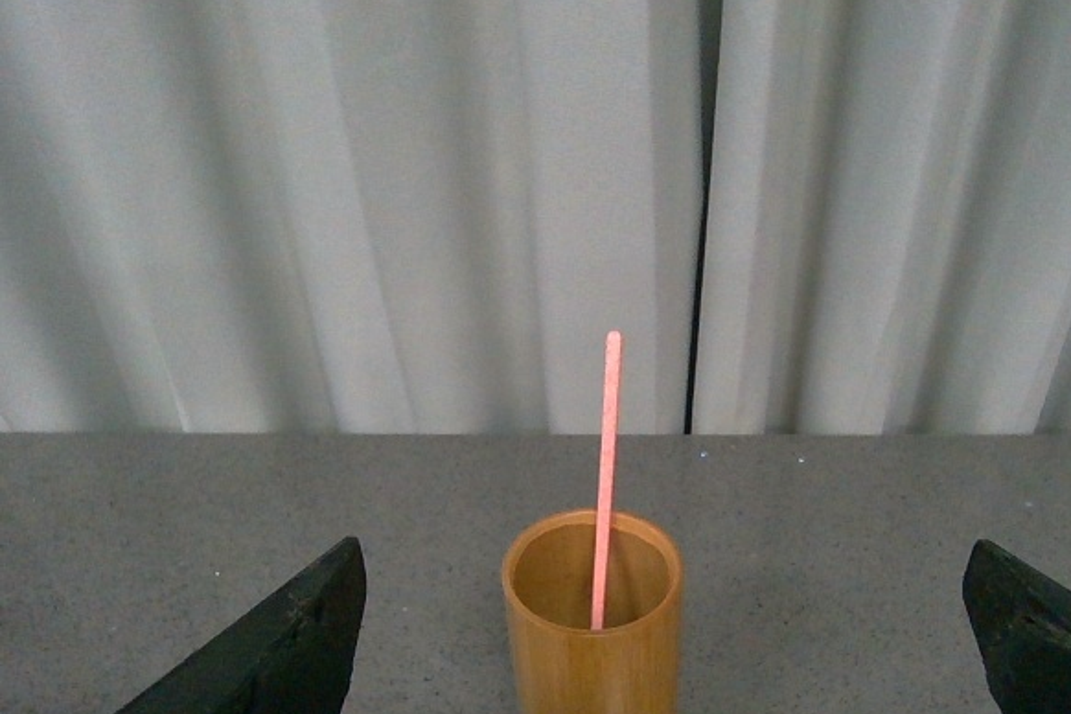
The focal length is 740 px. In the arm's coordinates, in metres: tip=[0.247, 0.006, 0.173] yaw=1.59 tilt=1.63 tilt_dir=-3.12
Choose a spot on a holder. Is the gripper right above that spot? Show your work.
Holder: at (593, 690)
Where the gripper would land: below the picture
Offset right in the picture: about -0.012 m
Offset up in the picture: about 0.136 m
Picture right, in the arm's axes = (cos(yaw), sin(yaw)) = (cos(1.59), sin(1.59)) = (-0.019, 1.000)
Picture up, in the arm's axes = (-sin(yaw), cos(yaw)) = (-1.000, -0.019)
Move = offset right * picture right + offset up * picture up = -0.012 * (-0.019, 1.000) + 0.136 * (-1.000, -0.019) = (-0.136, -0.015) m
New position = tip + move = (0.247, 0.006) + (-0.136, -0.015) = (0.111, -0.009) m
Length of the move = sqrt((-0.136)^2 + (-0.015)^2) = 0.137 m
Lined up (within 0.02 m)? 0.137 >= 0.02, so no
